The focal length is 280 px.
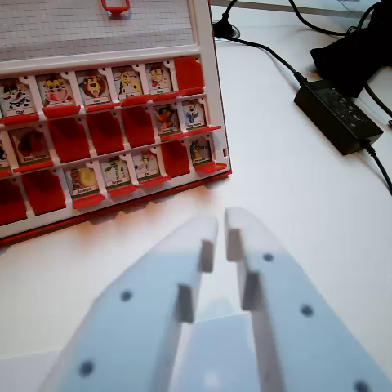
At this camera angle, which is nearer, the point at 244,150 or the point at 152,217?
the point at 152,217

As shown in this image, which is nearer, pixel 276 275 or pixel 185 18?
pixel 276 275

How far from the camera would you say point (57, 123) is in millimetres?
240

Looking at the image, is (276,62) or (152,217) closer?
(152,217)

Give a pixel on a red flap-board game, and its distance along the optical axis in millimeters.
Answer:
[76, 130], 247 millimeters

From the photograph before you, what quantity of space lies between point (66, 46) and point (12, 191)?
130 mm

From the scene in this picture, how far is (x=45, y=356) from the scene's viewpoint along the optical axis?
0.212 meters

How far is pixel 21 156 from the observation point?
0.786 ft

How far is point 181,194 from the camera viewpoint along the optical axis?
0.310 meters

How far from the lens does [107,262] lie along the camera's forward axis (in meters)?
0.257

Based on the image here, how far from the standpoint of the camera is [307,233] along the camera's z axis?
0.310m

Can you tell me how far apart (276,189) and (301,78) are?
21.0 cm

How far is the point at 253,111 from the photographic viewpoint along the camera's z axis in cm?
40.6

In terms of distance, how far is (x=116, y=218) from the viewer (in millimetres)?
282

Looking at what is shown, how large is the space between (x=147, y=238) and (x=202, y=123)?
0.446ft

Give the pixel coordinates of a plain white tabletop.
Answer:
(313, 204)

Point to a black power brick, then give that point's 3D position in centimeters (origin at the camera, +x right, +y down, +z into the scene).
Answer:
[336,113], at (19.2, -11.3, 38.6)

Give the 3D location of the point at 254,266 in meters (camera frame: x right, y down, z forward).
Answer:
(0.016, 0.019, 0.076)

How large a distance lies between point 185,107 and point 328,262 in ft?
0.712

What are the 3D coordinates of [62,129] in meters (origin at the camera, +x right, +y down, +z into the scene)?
(-0.115, -0.058, 0.242)
